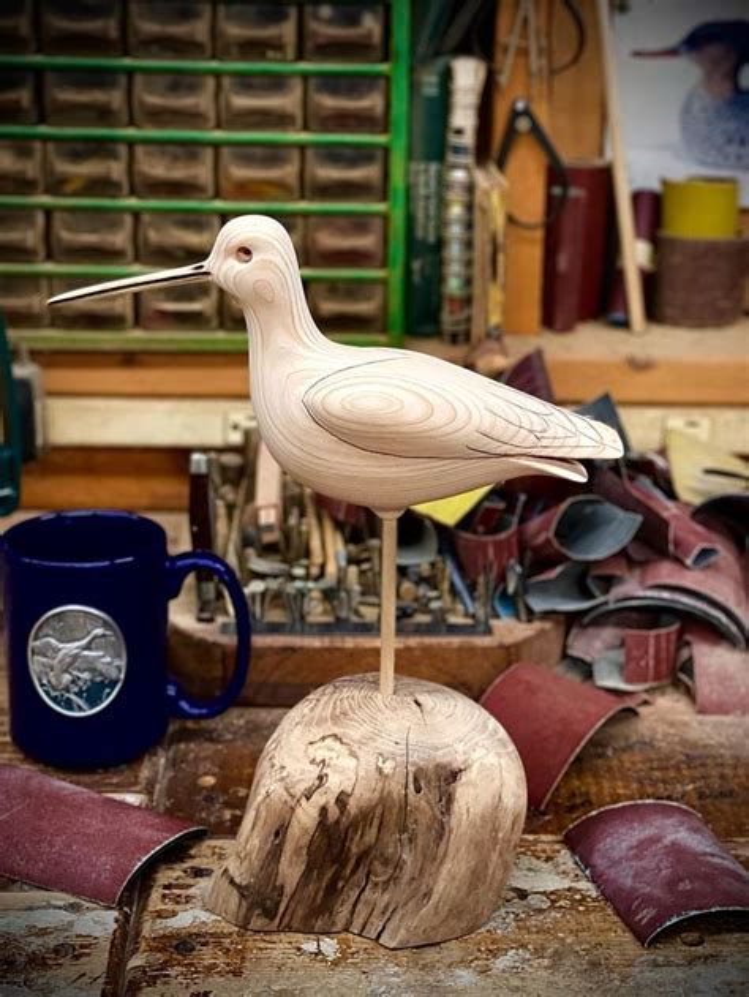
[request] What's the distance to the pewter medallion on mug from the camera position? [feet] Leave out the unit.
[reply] 3.8
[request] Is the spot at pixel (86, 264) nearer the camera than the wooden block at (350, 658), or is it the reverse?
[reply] wooden block at (350, 658)
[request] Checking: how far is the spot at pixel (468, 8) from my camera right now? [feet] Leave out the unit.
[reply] 5.1
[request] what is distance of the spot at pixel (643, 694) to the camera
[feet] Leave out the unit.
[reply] 4.2
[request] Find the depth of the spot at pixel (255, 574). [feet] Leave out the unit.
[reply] 4.4
